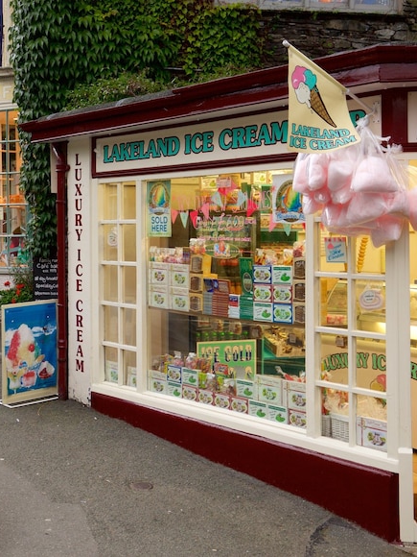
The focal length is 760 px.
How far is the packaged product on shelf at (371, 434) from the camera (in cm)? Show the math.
Edge pixels: (371, 418), (371, 448)
True size ~ 21.7 cm
Apparent size = 448 - 418 = 30 px
Distance = focal length * true size / apparent size = 760 * 21.7 / 30 = 549.7 cm
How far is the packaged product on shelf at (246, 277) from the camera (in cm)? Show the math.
Edge pixels: (245, 257), (247, 293)
True size ~ 31.4 cm
Apparent size = sqrt((247 - 245)**2 + (293 - 257)**2) = 36 px
Distance = focal length * true size / apparent size = 760 * 31.4 / 36 = 662.9 cm
